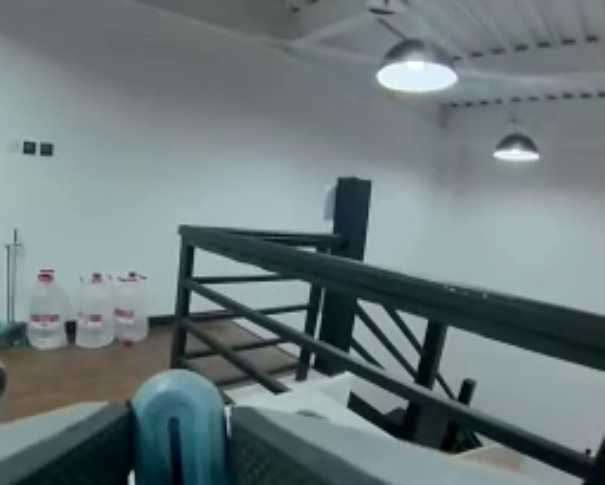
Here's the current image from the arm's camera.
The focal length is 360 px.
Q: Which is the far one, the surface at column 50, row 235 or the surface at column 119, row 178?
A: The more distant is the surface at column 119, row 178.
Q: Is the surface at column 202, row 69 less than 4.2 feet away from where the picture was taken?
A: No.
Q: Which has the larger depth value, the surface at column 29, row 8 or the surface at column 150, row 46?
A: The surface at column 150, row 46, it's more distant.
